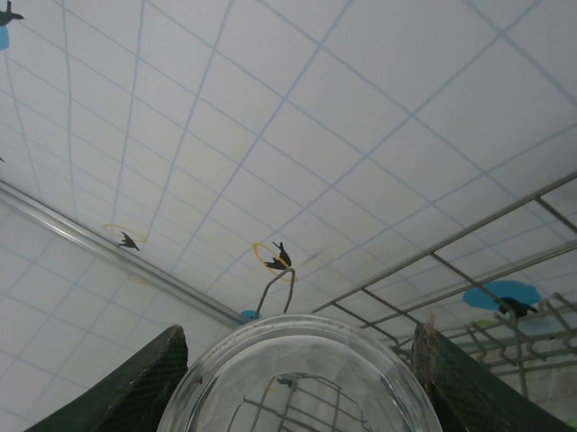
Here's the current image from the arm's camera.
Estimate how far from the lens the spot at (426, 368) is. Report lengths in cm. 8.7 cm
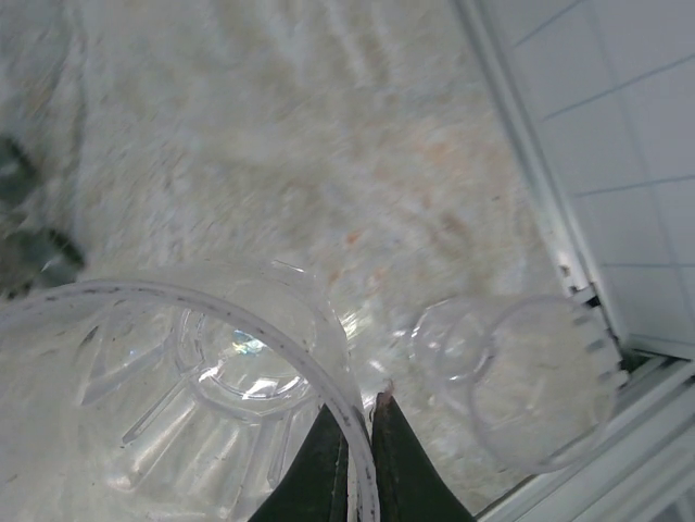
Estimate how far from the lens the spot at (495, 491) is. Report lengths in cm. 29.3 cm
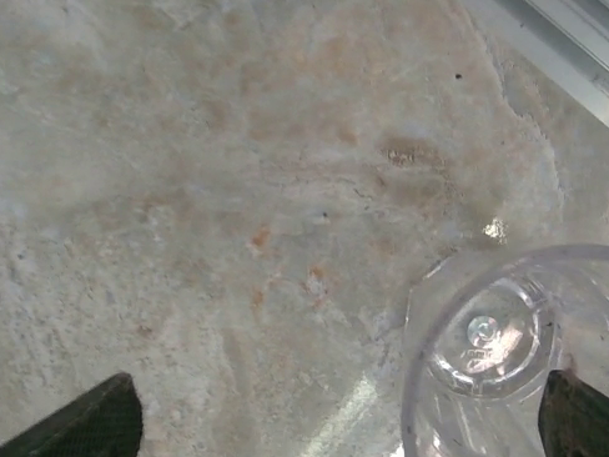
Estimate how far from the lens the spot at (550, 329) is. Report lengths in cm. 20.1 cm
